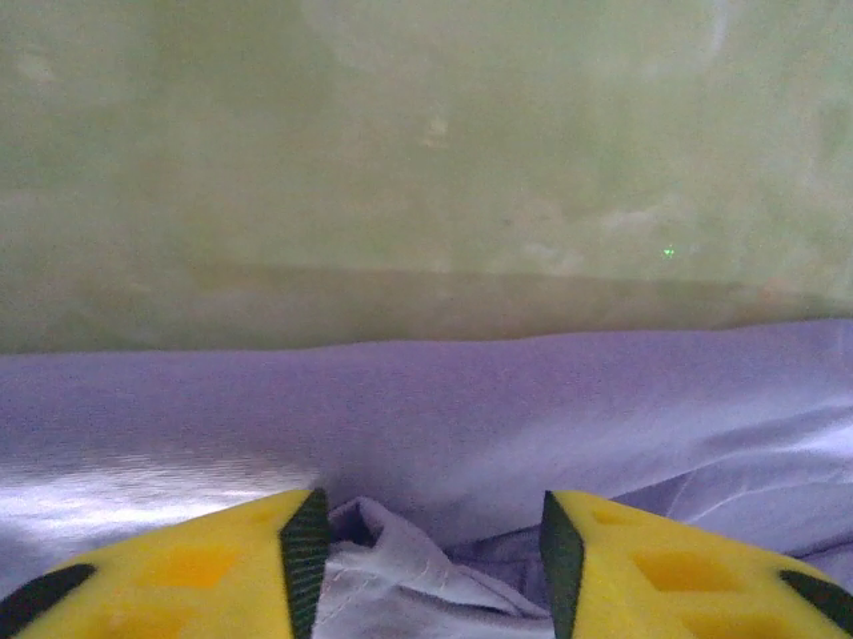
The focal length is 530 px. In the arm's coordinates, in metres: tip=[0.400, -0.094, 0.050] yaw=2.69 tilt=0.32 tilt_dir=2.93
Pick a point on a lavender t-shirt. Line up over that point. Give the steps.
Lavender t-shirt: at (401, 574)
Going straight down, the gripper lands at: (412, 436)
Gap right in the picture ≈ -0.005 m
Gap up in the picture ≈ -0.028 m
Picture right, in the arm's axes = (cos(yaw), sin(yaw)) = (cos(2.69), sin(2.69)) = (-0.900, 0.436)
Picture up, in the arm's axes = (-sin(yaw), cos(yaw)) = (-0.436, -0.900)
Move = gap right × picture right + gap up × picture up = -0.005 × (-0.900, 0.436) + (-0.028) × (-0.436, -0.900) = (0.017, 0.023) m
New position = tip + move = (0.400, -0.094) + (0.017, 0.023) = (0.417, -0.071) m
Distance to move = √(0.017² + 0.023²) = 0.029 m
Lined up already (within 0.02 m)? 0.029 ≥ 0.02, so no
